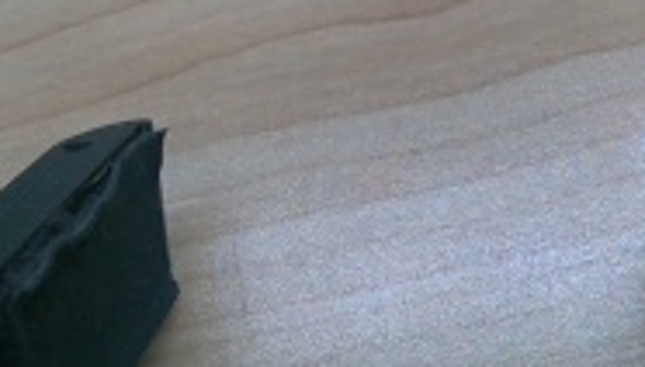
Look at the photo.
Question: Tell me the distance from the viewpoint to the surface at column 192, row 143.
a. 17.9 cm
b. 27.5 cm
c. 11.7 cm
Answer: c

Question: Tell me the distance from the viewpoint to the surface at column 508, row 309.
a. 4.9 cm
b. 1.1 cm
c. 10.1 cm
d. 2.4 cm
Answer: c

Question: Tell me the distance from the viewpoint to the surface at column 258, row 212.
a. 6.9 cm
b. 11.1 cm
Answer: b

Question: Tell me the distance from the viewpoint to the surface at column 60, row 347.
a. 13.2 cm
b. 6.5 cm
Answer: b

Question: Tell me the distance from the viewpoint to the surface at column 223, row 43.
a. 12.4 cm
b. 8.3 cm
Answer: a

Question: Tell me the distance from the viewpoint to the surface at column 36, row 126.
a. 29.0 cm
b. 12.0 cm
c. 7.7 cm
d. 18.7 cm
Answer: b

